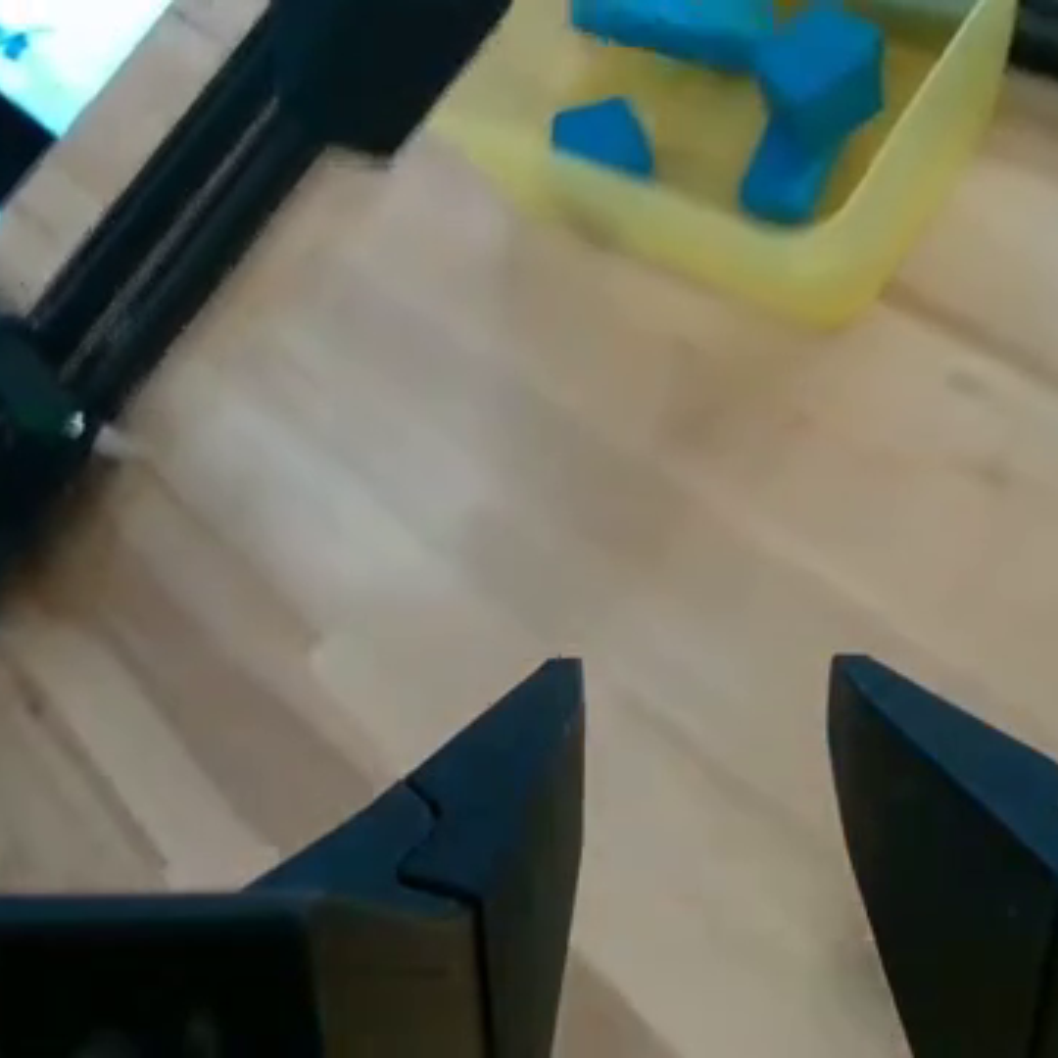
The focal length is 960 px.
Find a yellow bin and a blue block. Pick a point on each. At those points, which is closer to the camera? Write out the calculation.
Yellow bin: at (806, 268), depth ≈ 28.8 cm
Blue block: at (598, 133), depth ≈ 34.8 cm
Depths: 28.8 < 34.8
Closer: yellow bin
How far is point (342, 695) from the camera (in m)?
0.35
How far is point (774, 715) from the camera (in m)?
0.29
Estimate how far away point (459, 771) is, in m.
0.08
